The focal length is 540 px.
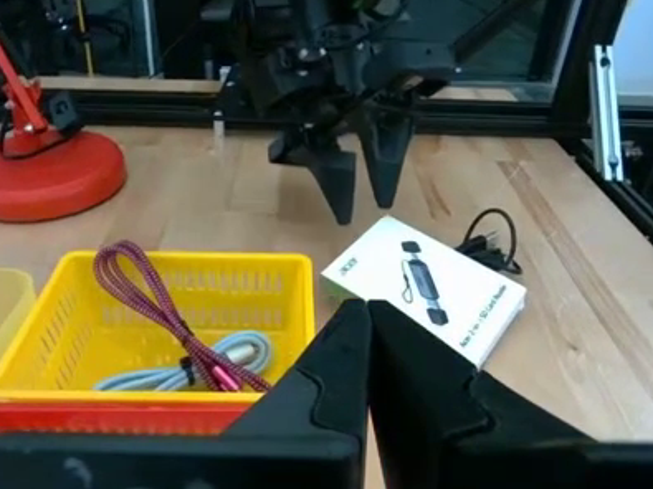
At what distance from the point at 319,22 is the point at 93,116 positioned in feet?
1.172

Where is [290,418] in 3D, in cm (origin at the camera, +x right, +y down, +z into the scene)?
(-0.4, 2.0, 6.1)

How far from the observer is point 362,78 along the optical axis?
40.3 cm

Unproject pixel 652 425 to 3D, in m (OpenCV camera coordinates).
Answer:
(0.186, 0.103, 0.316)

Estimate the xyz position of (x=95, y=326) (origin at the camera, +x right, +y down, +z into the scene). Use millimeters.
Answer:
(-150, 53, 340)

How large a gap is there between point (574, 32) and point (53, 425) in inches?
24.81

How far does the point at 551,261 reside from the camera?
44.6cm

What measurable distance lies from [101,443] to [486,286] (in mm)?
360

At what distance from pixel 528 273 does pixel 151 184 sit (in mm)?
353

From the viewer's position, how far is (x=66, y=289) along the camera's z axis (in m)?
0.312

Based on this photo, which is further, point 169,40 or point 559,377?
point 169,40

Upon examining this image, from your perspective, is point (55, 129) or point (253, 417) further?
point (55, 129)

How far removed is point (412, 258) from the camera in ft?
1.267

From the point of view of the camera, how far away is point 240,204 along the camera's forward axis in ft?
1.626

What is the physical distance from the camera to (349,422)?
0.200 ft

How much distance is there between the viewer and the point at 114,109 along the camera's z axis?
63.6 centimetres

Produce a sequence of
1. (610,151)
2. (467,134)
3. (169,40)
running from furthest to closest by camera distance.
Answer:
(169,40) → (467,134) → (610,151)

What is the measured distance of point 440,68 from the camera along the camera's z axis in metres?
0.388

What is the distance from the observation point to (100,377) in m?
0.315

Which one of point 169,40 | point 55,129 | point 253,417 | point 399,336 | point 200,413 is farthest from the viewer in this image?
point 169,40

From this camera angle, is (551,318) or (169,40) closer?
(551,318)

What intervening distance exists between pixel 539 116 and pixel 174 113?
17.73 inches

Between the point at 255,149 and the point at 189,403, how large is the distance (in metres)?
0.401
